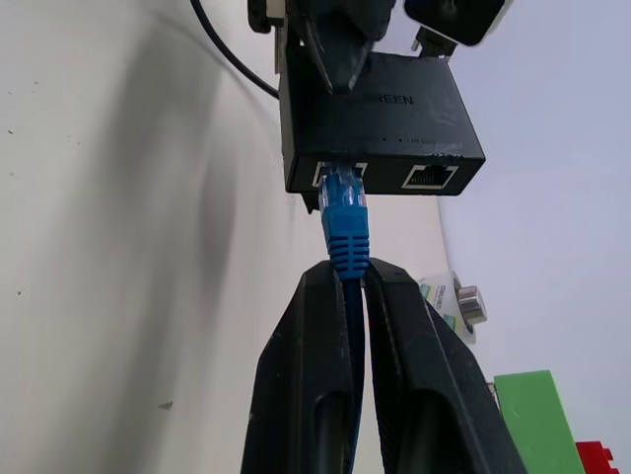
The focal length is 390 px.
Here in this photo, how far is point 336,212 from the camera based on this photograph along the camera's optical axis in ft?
0.331

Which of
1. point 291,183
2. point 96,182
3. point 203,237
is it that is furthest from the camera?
point 203,237

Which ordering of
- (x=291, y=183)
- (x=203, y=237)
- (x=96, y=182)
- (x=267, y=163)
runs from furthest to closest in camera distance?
(x=267, y=163), (x=203, y=237), (x=96, y=182), (x=291, y=183)

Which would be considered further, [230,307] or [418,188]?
[230,307]

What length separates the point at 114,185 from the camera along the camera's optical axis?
16.5 centimetres

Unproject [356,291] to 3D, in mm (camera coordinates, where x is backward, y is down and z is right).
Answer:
(-92, 13, 11)

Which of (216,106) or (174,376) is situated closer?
(174,376)

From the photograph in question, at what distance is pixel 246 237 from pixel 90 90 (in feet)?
0.361

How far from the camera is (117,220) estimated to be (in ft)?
0.525

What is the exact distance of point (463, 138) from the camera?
0.126m

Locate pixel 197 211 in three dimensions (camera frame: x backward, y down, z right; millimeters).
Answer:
(-204, -13, -59)

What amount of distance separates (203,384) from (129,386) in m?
0.037

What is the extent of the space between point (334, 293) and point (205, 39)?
0.791 feet

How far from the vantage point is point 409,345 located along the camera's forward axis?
0.064 metres

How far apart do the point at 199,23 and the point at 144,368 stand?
221 millimetres

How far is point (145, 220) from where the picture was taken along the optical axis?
6.82 inches

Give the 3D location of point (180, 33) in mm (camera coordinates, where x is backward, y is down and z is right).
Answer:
(-238, -125, -80)

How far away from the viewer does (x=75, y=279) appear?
0.137 meters

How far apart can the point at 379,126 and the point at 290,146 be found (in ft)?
0.094

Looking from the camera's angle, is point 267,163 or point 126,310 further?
point 267,163

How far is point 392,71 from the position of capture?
0.450ft

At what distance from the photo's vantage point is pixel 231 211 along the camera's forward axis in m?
0.230

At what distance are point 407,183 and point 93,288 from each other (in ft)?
0.388
